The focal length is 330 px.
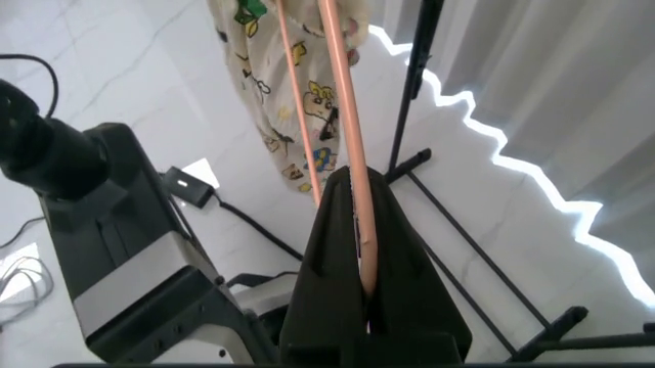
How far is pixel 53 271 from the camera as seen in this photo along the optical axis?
47.05 inches

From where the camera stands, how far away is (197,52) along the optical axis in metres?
1.612

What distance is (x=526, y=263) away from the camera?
111.0 cm

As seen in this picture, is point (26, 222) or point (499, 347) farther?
point (26, 222)

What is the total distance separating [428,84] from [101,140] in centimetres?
132.5

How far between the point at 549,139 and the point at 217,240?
1217 millimetres

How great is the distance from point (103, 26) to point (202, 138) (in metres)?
0.975

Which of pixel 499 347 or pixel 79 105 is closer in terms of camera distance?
pixel 499 347

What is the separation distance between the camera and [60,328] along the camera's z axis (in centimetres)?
110.9

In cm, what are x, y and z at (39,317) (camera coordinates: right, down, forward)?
(-100.4, 47.3, 113.4)

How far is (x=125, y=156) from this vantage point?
44.8cm

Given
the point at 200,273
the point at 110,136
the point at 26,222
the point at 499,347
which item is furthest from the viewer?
the point at 26,222

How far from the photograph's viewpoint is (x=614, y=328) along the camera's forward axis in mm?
999

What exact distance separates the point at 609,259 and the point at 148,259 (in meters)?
1.359

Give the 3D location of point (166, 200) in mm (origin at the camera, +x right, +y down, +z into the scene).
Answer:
(-208, 24, 428)

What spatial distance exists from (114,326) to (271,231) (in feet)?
2.761

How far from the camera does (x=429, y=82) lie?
4.812 ft

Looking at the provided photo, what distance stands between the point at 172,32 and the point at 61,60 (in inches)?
22.68

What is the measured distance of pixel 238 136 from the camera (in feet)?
4.581

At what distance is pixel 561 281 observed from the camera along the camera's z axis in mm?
1073

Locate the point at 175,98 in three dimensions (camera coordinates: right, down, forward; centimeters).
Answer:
(-68.1, -38.1, 148.9)

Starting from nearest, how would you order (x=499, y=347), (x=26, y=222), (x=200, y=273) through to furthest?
1. (x=200, y=273)
2. (x=499, y=347)
3. (x=26, y=222)
